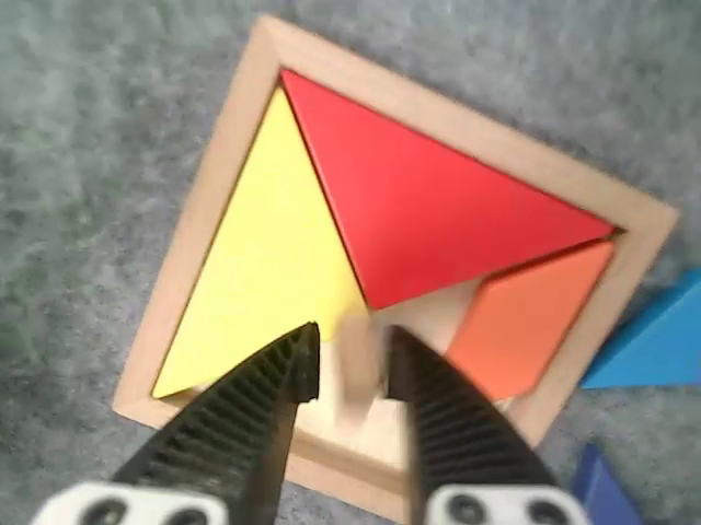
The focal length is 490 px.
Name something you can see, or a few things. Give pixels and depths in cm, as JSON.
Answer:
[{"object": "yellow triangle", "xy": [262, 273], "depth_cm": 14.4}]

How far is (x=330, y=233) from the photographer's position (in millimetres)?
141

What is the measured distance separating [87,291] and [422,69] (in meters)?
0.122

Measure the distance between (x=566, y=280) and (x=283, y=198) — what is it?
0.084 m

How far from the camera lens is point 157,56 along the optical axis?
0.140m

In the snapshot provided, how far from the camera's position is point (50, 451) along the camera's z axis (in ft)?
0.554

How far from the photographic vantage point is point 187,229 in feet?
0.457

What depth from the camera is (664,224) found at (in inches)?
5.39

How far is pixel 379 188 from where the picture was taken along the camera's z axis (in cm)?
13.5

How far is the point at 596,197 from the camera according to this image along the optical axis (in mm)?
136

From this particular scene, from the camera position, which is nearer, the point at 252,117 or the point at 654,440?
the point at 252,117

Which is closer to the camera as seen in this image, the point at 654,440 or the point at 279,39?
the point at 279,39

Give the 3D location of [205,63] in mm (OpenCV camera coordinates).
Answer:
(-44, -56, 140)

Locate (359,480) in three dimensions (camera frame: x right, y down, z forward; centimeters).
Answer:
(0.0, 6.9, 15.6)

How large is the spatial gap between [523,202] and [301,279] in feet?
0.216

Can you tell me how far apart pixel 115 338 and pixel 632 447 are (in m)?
0.174

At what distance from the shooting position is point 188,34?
0.139 m
